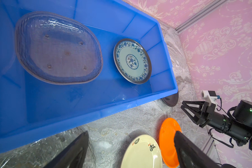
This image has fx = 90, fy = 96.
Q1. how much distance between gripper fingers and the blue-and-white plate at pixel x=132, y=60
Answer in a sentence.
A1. The gap between the jaw tips and the blue-and-white plate at pixel x=132, y=60 is about 10.2 inches.

